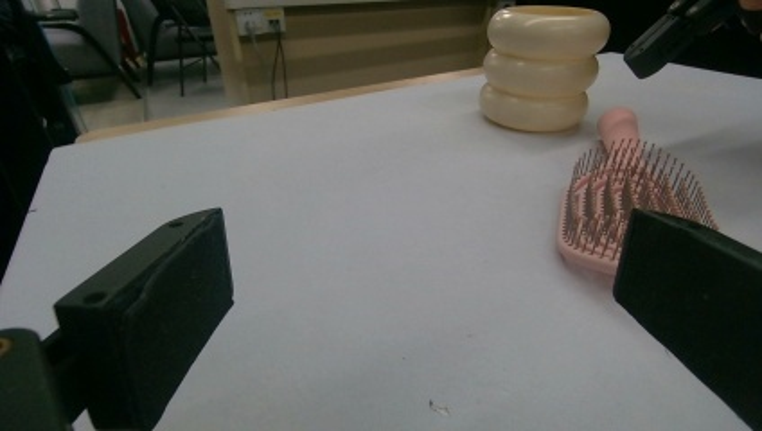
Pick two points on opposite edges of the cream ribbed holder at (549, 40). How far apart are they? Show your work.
True size: about 9.6 cm
Edges: (484, 61), (594, 74)
Size in pixels = sqrt((594 - 484)^2 + (74 - 61)^2) = 111 px
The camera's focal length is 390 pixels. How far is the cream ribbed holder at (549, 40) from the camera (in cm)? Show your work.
Distance from the camera = focal length * true size / size in pixels = 390 * 9.6 / 111 = 33.7 cm
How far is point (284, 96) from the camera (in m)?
1.586
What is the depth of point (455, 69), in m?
1.897
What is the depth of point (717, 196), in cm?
26.6
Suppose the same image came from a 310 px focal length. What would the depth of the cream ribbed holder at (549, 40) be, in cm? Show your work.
Distance from the camera = focal length * true size / size in pixels = 310 * 9.6 / 111 = 26.8 cm
